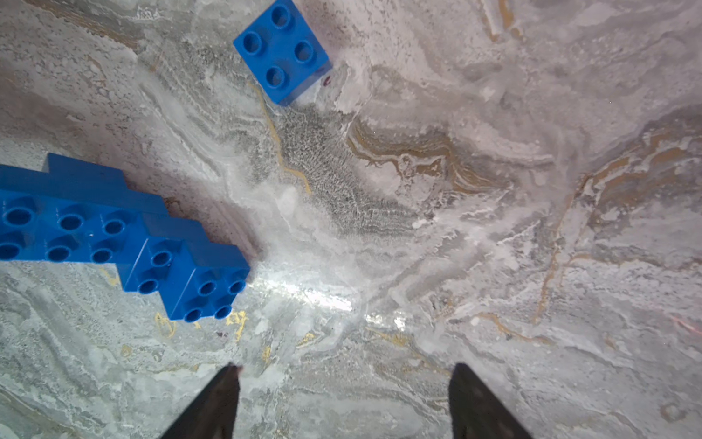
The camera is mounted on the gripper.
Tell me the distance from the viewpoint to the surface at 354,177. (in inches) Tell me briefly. I'd say 6.6 in.
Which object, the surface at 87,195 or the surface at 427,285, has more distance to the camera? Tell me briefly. The surface at 427,285 is further away.
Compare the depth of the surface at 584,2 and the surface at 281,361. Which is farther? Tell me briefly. The surface at 281,361 is further.
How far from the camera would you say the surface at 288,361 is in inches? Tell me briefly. About 7.8 in.
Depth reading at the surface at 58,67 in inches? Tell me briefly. 6.2 in or so.
